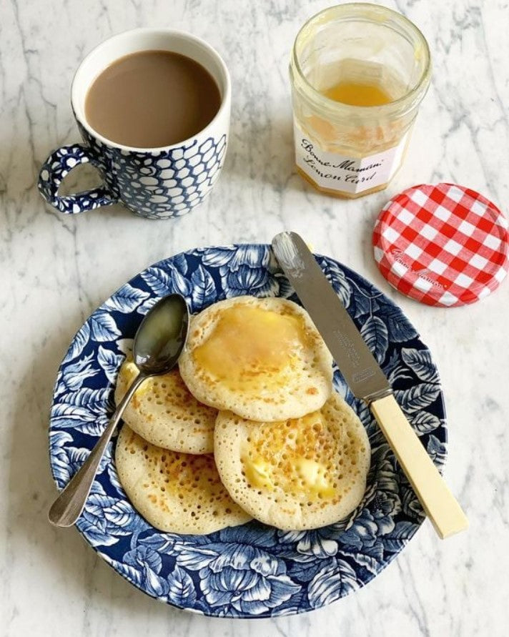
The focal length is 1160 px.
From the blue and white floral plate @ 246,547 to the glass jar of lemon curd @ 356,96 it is 11 inches.
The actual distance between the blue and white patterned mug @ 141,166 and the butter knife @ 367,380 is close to 7 inches.
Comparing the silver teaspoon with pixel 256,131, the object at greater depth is pixel 256,131.
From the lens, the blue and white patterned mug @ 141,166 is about 25 inches away.
